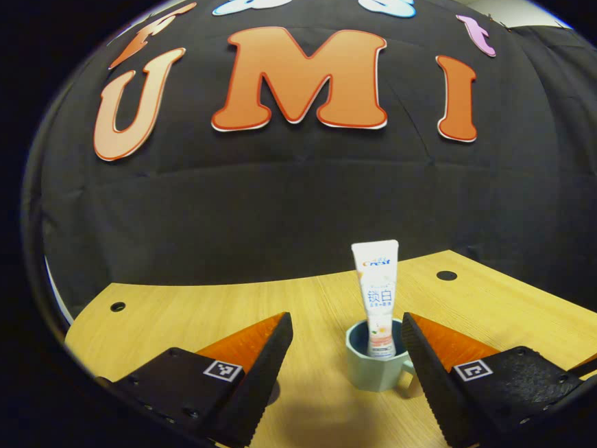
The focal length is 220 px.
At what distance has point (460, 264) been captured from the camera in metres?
0.532

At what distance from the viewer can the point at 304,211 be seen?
51.9 centimetres

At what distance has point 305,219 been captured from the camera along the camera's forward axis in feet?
1.724

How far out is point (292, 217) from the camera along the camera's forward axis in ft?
1.709

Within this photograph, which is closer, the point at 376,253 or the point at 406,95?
the point at 376,253

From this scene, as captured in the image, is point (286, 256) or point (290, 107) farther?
point (286, 256)

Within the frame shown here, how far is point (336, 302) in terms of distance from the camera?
0.473 m

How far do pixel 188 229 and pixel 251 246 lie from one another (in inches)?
6.66

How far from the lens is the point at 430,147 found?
48.6 cm

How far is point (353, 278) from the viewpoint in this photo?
1.873 feet

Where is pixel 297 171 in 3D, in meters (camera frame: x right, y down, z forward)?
(-0.004, -0.132, 0.481)

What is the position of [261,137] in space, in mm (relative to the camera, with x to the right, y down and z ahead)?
(-89, -210, 442)

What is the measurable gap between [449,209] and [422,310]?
0.396 metres

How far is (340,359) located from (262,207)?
0.389 m

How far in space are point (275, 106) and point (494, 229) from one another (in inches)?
36.39

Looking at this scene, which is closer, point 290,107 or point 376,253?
point 376,253

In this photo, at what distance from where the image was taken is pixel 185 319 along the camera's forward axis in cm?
41.7

